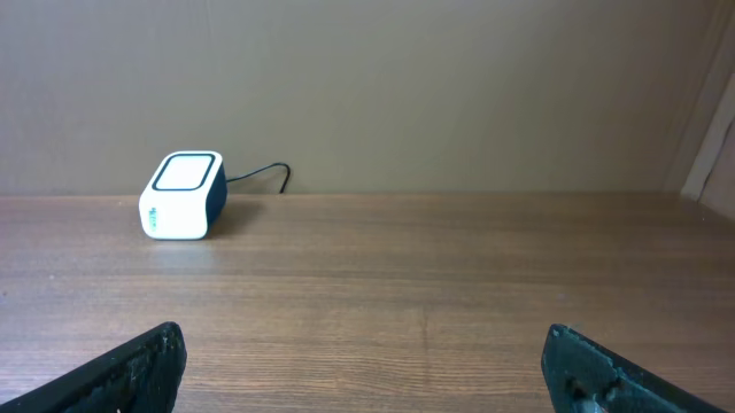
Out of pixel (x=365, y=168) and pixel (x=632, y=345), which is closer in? pixel (x=632, y=345)
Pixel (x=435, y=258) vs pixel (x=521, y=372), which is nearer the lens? pixel (x=521, y=372)
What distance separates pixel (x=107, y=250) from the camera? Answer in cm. 48.2 centimeters
